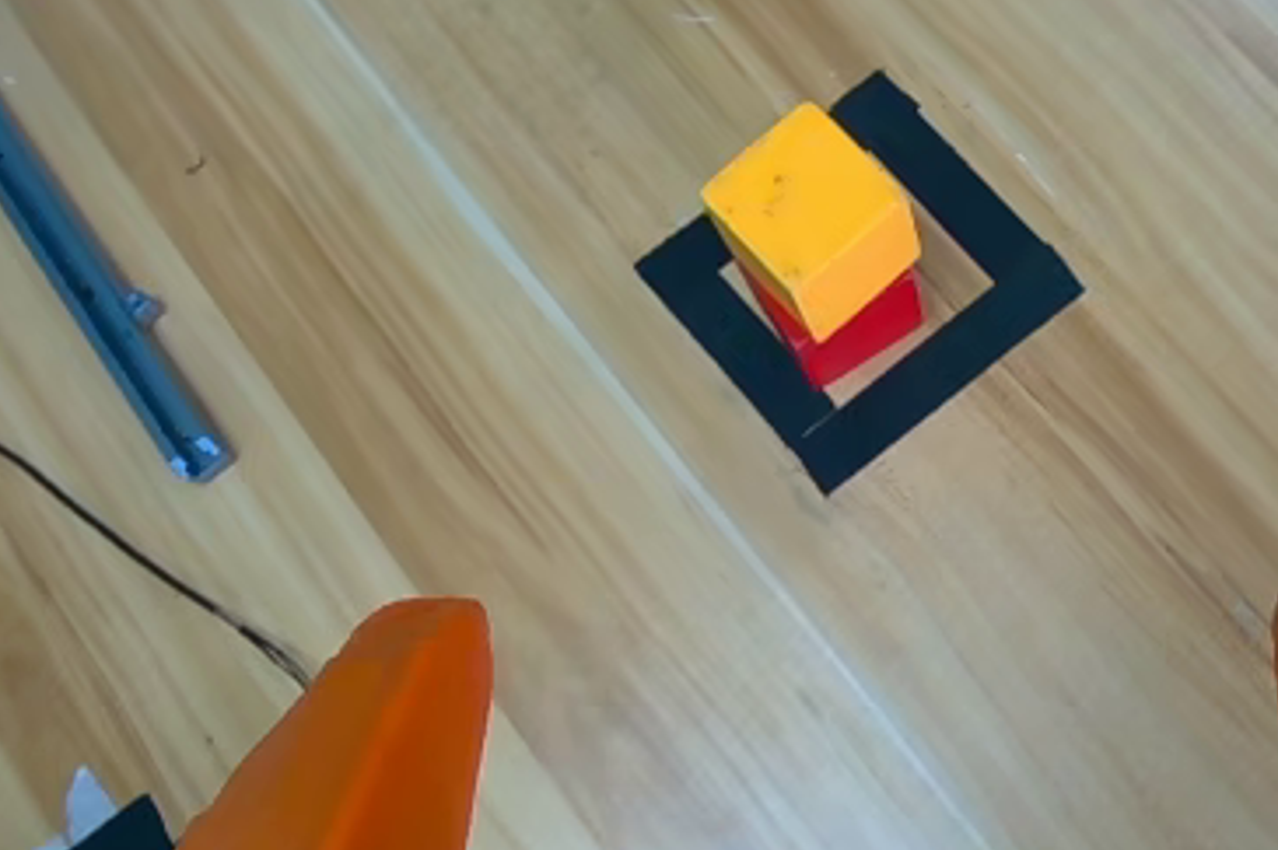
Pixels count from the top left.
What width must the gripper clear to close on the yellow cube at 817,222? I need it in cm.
Approximately 4.4 centimetres.

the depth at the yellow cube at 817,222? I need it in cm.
Estimated at 35.4 centimetres.

